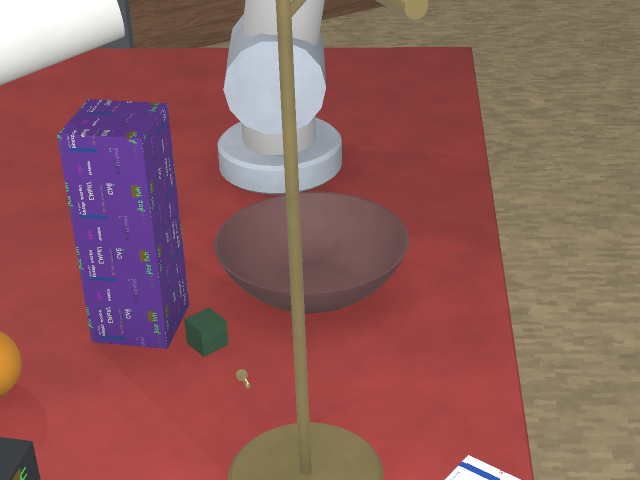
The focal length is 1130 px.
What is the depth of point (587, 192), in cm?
254.6
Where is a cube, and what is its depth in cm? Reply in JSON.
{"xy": [206, 331], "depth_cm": 96.7}
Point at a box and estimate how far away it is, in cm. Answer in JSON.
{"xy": [126, 221], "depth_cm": 92.4}
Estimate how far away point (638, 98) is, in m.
2.965
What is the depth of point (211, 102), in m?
1.429
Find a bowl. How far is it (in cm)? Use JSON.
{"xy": [330, 249], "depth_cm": 110.4}
